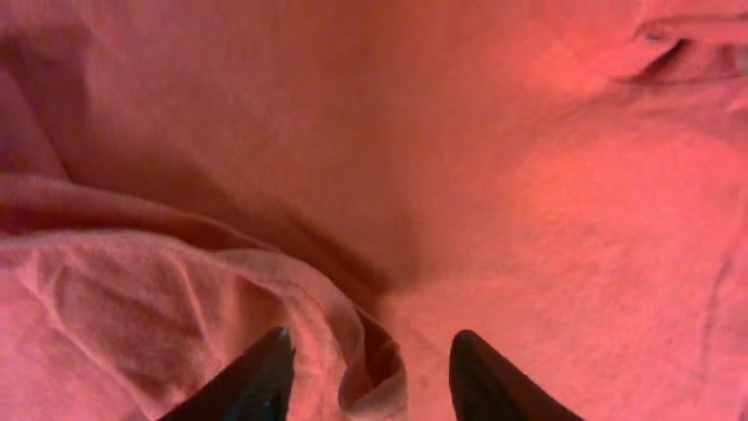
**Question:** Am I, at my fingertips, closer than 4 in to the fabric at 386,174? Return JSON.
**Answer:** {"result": true}

